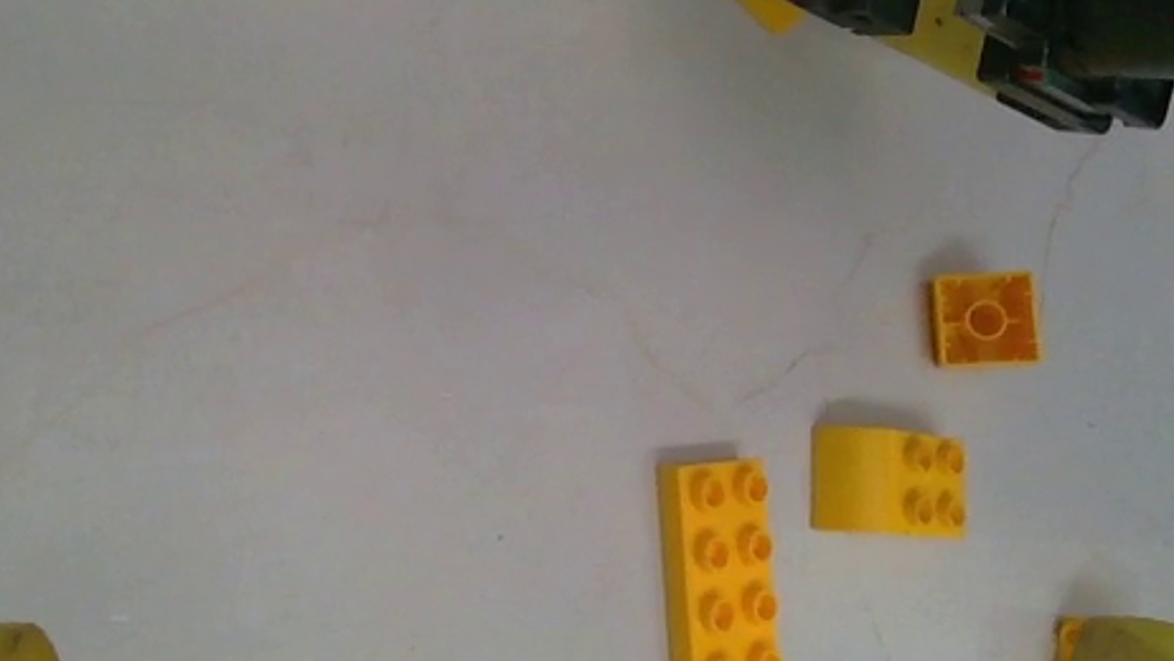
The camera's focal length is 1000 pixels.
Suppose a hand passes sideways just in front of the lens, blocking the lego at [715, 504] earlier than the small yellow brick at [987, 313]. From which side, right or left, did it enter?
Left
Where would you grab the small yellow brick at [987, 313], its left or right side, to pull it out toward the nearest side edge of the image?
Right
